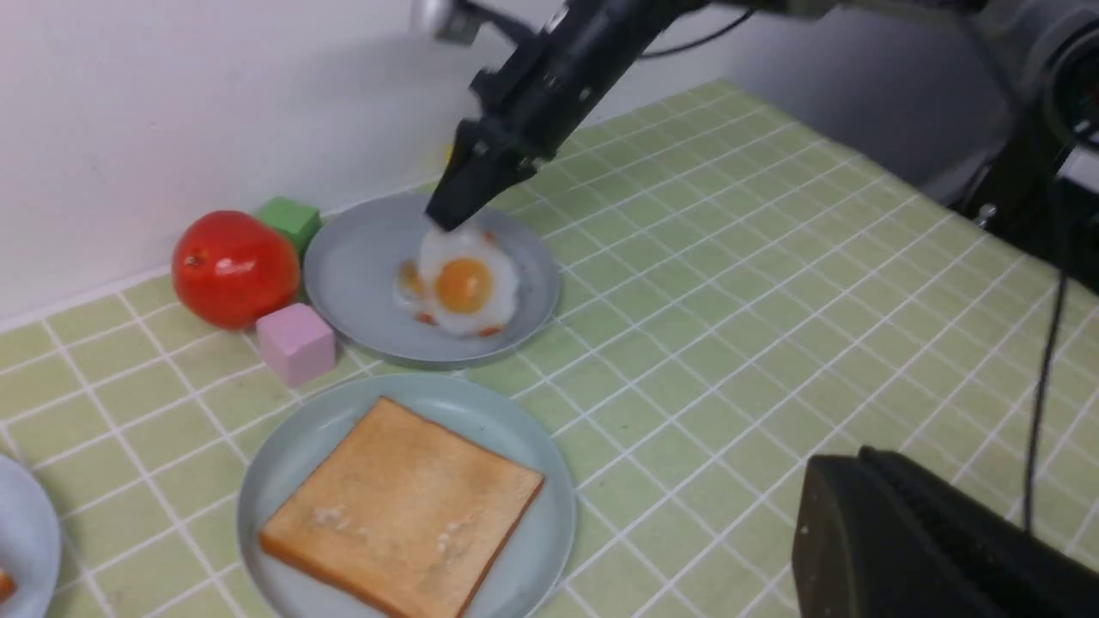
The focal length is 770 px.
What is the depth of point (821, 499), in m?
0.11
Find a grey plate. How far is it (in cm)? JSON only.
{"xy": [464, 406], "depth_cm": 51.1}
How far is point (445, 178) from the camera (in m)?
0.52
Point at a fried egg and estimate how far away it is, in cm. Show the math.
Position in the image: (459, 294)
Edge pixels: (420, 251), (509, 320)
Size in pixels = √((509 - 420)² + (320 - 251)²) = 113 px
Real size ≈ 8.1 cm
Distance from the camera = focal length · real size / size in pixels = 770 · 8.1 / 113 = 55.2 cm
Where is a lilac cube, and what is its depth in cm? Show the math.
Position in the image: (295, 333)
Edge pixels: (281, 309), (312, 377)
Size in pixels = √((312 - 281)² + (377 - 309)²) = 75 px
Real size ≈ 4.9 cm
Distance from the camera = focal length · real size / size in pixels = 770 · 4.9 / 75 = 50.3 cm
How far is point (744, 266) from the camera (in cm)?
68.3
